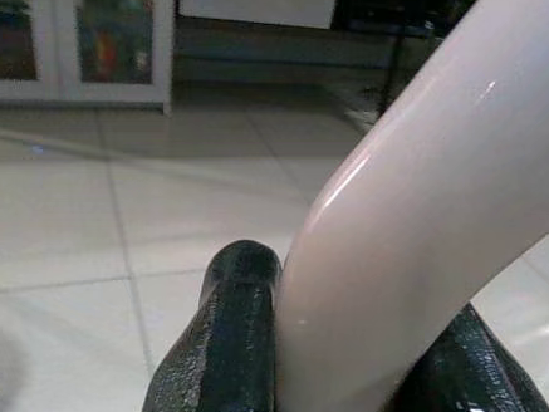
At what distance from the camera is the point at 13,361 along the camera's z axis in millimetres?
823

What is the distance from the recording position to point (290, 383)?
0.067 meters

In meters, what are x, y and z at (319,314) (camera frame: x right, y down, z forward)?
(0.005, 0.013, 0.060)

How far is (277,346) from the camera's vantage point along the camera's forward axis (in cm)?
6.6

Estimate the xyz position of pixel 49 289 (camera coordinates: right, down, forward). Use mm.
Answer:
(-422, 157, 950)

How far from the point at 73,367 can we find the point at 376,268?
2.890 ft

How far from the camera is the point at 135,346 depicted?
0.872 meters

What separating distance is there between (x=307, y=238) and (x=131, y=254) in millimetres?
1048

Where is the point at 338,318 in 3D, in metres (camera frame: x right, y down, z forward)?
(0.008, 0.013, 0.060)

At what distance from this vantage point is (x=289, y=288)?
65 millimetres

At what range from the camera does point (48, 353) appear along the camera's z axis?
83.9 centimetres

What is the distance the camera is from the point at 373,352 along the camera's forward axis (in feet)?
0.202

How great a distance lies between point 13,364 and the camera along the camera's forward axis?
817 millimetres

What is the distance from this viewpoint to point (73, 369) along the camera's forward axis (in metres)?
0.822
